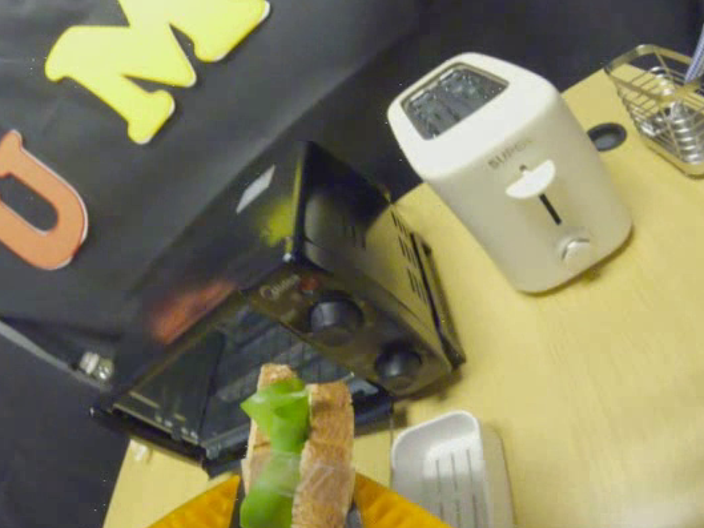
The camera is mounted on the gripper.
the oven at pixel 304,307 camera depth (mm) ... 276
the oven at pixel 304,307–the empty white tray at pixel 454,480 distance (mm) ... 179
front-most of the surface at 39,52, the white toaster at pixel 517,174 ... white toaster at pixel 517,174
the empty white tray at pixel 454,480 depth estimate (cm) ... 26.7
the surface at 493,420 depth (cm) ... 29.9
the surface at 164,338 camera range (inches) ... 12.6
